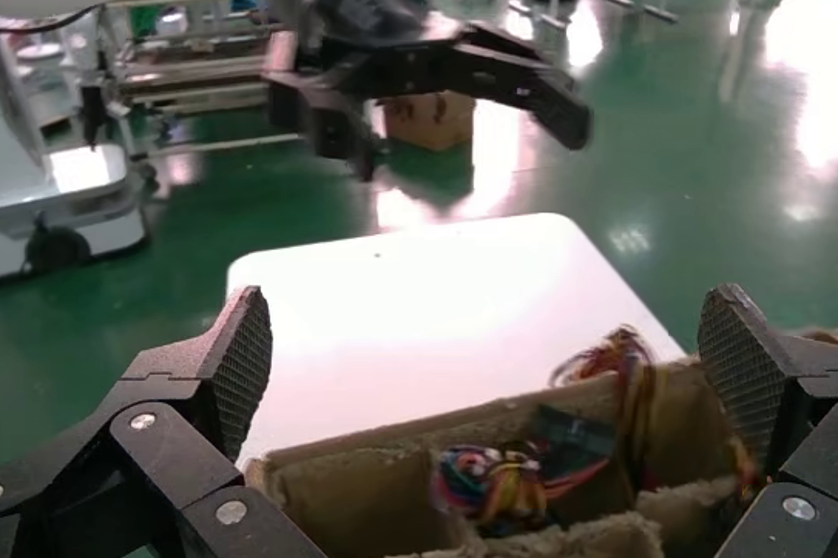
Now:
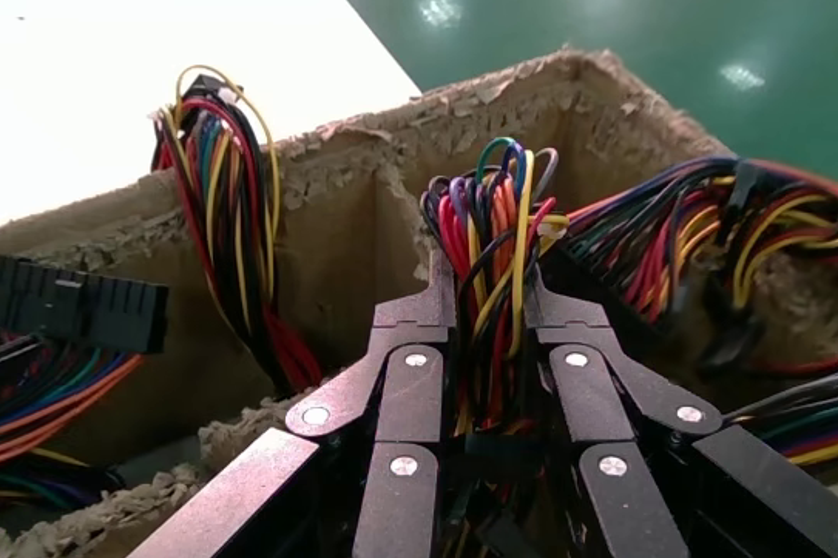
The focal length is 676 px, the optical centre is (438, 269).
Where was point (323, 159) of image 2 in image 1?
[683, 376]
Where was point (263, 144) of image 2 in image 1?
[655, 365]
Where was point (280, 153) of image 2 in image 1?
[664, 371]
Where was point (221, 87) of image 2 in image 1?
[632, 335]
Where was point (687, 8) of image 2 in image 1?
out of view
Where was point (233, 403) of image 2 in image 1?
[611, 508]
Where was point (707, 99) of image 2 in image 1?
out of view
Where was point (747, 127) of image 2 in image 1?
out of view
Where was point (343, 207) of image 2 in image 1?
[686, 402]
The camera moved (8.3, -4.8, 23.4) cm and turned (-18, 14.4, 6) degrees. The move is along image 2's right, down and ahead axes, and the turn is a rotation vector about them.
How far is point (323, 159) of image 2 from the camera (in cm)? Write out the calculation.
Same point in image 1: (683, 376)
Lens distortion: small
With the camera's turn undone = (683, 376) rotated by (18, -14.4, -6) degrees = (501, 145)
Shift in x = 501 - 323 = 178 px
Pixels from centre = 501 - 438 = 63 px
Depth = (focal length * move right - pixels from centre * move ahead) / shift = (676 * 8.3 - 63 * 23.4) / 178 = (5610.8 - 1474.2) / 178 = 4136.6 / 178 = 23.2 cm
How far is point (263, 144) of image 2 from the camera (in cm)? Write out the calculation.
Same point in image 1: (655, 365)
Lens distortion: small
With the camera's turn undone = (655, 365) rotated by (18, -14.4, -6) degrees = (476, 137)
Shift in x = 476 - 263 = 213 px
Pixels from centre = 476 - 438 = 38 px
Depth = (focal length * move right - pixels from centre * move ahead) / shift = (676 * 8.3 - 38 * 23.4) / 213 = (5610.8 - 889.2) / 213 = 4721.6 / 213 = 22.2 cm
